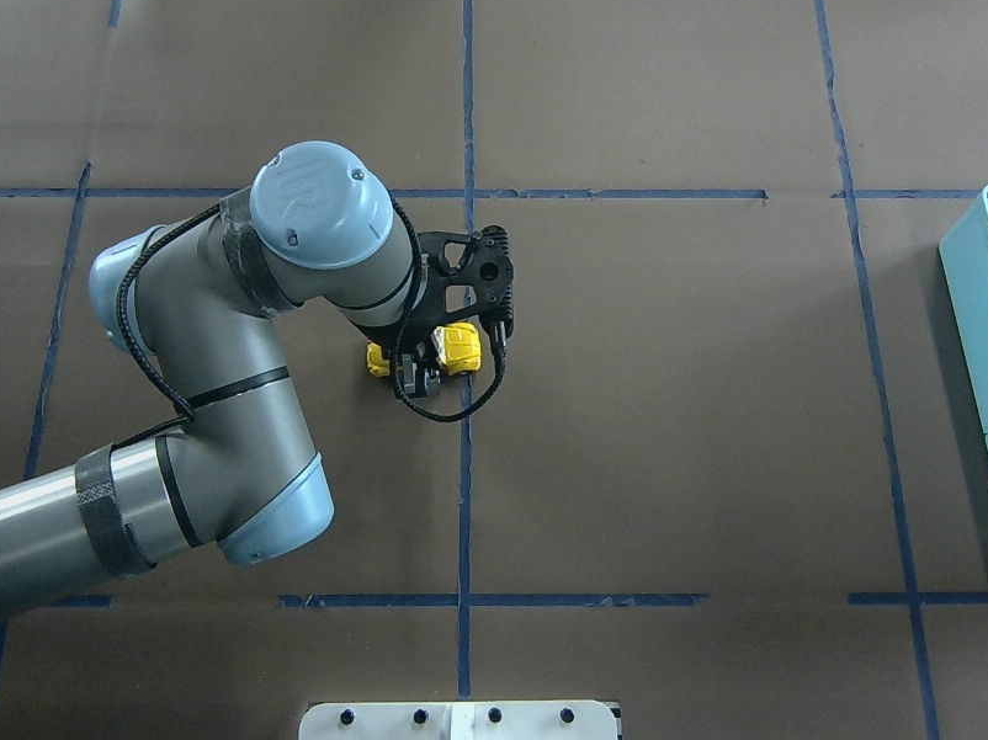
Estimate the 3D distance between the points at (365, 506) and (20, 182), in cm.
50.0
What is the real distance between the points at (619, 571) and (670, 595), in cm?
4.9
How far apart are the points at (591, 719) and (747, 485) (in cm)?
24.7
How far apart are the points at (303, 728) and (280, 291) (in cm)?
39.8
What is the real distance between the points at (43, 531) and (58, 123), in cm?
57.7
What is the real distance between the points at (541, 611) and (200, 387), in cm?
38.7
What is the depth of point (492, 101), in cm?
93.9
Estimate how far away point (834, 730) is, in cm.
72.0
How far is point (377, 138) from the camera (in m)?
0.925
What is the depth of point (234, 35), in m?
0.969
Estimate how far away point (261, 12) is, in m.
0.978
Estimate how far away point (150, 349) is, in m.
0.551
